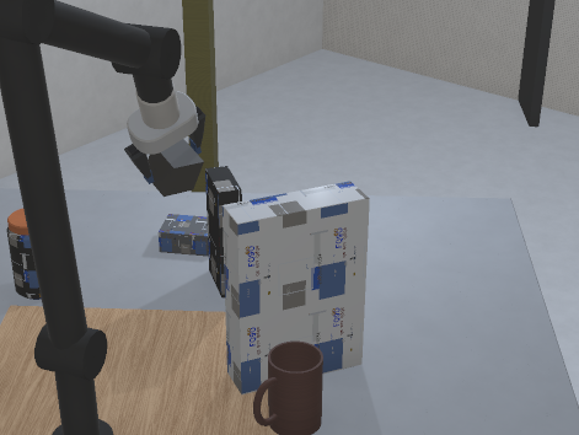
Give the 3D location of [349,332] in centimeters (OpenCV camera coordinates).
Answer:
(8.4, 16.1, 145.7)

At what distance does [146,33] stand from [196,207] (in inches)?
29.29

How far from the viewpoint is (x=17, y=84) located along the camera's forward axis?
1.027m

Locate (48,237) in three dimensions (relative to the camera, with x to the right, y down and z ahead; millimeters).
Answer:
(-261, 22, 1125)

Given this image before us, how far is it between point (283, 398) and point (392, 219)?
64.1 cm

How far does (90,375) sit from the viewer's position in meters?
1.224

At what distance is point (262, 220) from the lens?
4.318 feet

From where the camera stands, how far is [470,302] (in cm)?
164.2

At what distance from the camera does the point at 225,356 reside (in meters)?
1.509

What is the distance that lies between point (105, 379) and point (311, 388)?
32.1 centimetres

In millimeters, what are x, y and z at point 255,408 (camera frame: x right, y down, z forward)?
(-43, 241, 1308)

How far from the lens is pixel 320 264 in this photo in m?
1.384

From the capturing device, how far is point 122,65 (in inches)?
48.52

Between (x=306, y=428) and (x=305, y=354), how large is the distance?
0.313 feet

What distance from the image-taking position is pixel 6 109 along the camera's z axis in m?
1.051

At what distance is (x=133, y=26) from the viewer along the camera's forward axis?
1199mm
